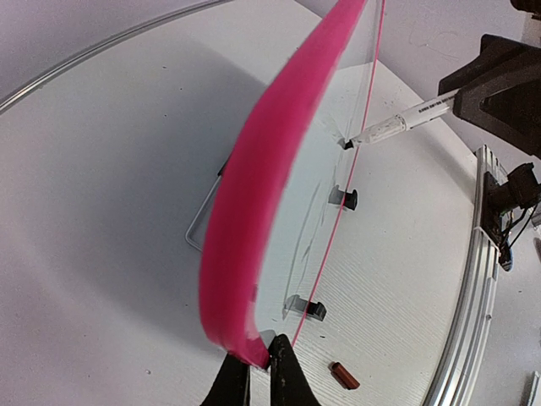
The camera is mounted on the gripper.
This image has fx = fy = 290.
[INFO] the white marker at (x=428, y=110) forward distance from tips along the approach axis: 3 in.
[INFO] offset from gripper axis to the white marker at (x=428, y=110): Right 3 in, then up 3 in.
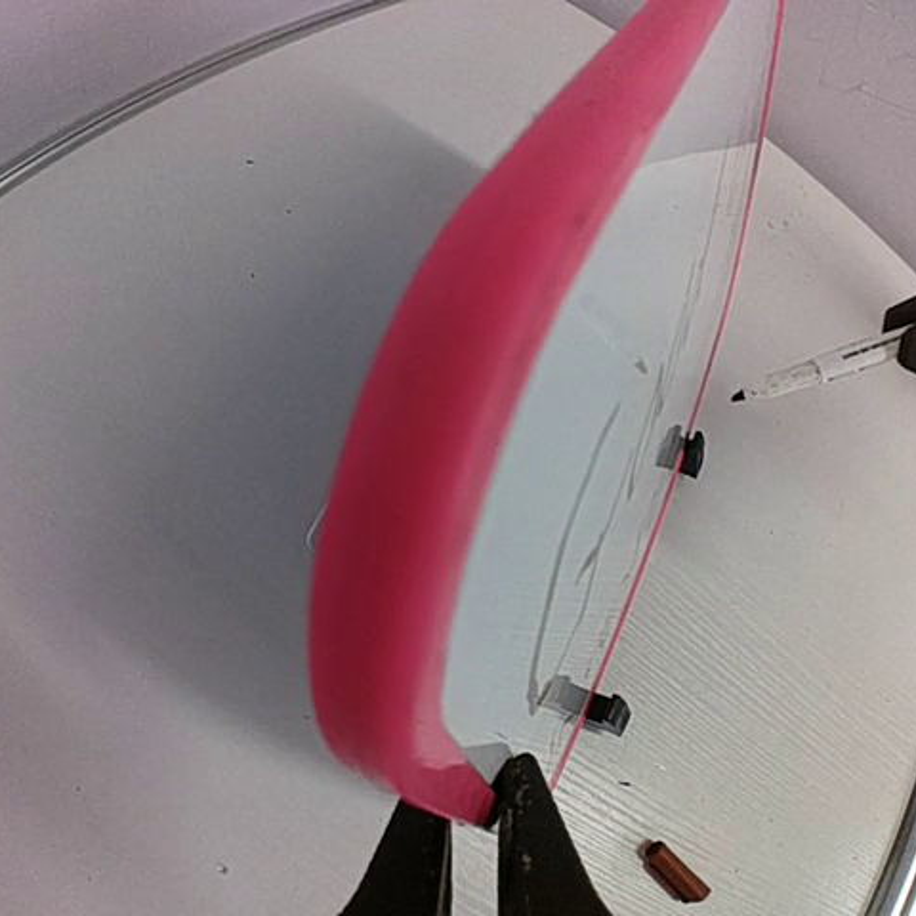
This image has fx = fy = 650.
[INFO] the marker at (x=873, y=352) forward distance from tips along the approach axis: 5 in.
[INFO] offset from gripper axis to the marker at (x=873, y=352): Right 6 in, then up 1 in.
